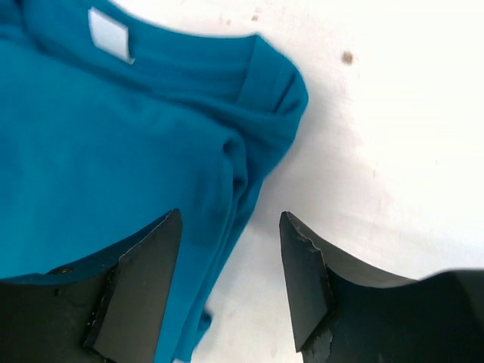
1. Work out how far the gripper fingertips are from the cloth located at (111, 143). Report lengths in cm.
8.0 centimetres in a straight line.
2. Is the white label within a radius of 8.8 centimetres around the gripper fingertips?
Nope
